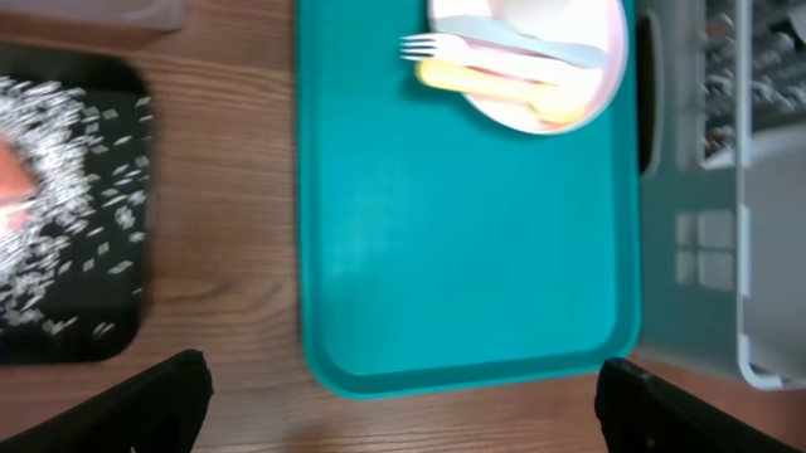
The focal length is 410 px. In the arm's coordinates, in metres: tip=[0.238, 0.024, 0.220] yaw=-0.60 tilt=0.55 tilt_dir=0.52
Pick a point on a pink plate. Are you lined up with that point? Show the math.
Pink plate: pixel (597, 29)
Where the gripper would land: (325, 280)
Error right in the image ~ 0.242 m
Error up in the image ~ 0.229 m
Image right, in the arm's axes = (cos(yaw), sin(yaw)) = (cos(-0.60), sin(-0.60)) = (0.825, -0.565)
Image up, in the arm's axes = (-sin(yaw), cos(yaw)) = (0.565, 0.825)
Move = error right * image right + error up * image up = 0.242 * (0.825, -0.565) + 0.229 * (0.565, 0.825) = (0.329, 0.052) m
Target = tip + move = (0.238, 0.024) + (0.329, 0.052) = (0.567, 0.076) m
Length of the move = sqrt(0.329**2 + 0.052**2) = 0.333 m
Lined up (within 0.02 m)? 0.333 >= 0.02, so no
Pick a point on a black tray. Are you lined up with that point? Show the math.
Black tray: pixel (93, 296)
Where the gripper would land: (325, 280)
Error right in the image ~ -0.154 m
Error up in the image ~ -0.009 m
Image right, in the arm's axes = (cos(yaw), sin(yaw)) = (cos(-0.60), sin(-0.60)) = (0.825, -0.565)
Image up, in the arm's axes = (-sin(yaw), cos(yaw)) = (0.565, 0.825)
Move = error right * image right + error up * image up = -0.154 * (0.825, -0.565) + (-0.009) * (0.565, 0.825) = (-0.132, 0.080) m
Target = tip + move = (0.238, 0.024) + (-0.132, 0.080) = (0.106, 0.104) m
Length of the move = sqrt((-0.132)**2 + 0.080**2) = 0.154 m
Lined up (within 0.02 m)? 0.154 >= 0.02, so no
